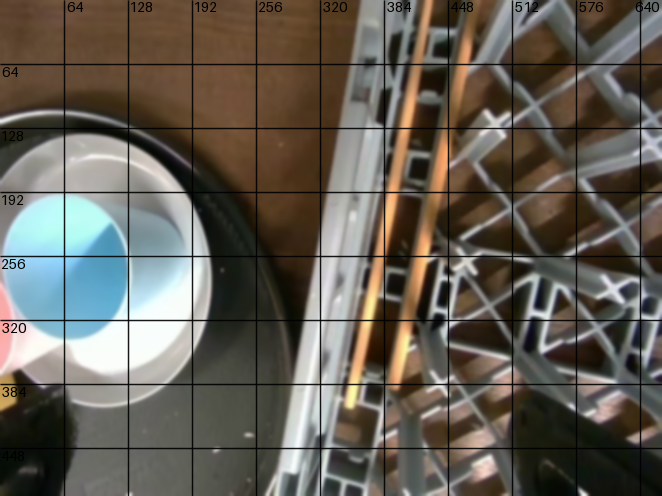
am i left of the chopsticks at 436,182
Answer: Yes.
